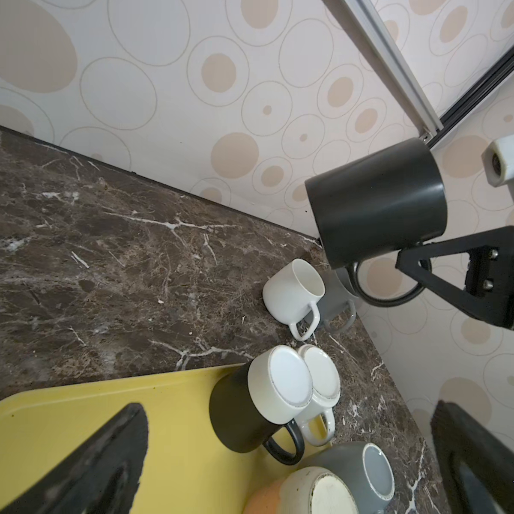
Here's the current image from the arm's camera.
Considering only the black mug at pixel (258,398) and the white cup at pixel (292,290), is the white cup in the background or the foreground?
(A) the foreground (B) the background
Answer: B
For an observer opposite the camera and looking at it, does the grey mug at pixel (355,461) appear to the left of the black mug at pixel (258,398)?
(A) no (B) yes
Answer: B
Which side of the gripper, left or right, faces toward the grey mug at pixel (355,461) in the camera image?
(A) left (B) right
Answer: B
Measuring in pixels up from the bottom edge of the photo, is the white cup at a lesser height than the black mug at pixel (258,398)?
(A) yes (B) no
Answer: B
